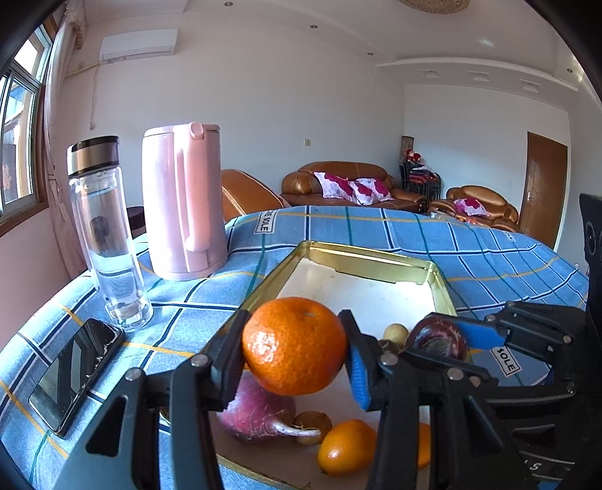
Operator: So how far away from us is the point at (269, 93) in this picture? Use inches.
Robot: 86 in.
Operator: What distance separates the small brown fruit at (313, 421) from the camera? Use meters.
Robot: 0.12 m.
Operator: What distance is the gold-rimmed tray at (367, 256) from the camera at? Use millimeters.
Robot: 309 mm.
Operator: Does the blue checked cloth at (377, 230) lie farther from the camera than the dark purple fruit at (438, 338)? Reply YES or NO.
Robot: YES.
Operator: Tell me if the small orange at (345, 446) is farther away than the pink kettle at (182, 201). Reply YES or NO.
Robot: NO.
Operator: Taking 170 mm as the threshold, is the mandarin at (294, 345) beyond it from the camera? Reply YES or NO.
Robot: NO.
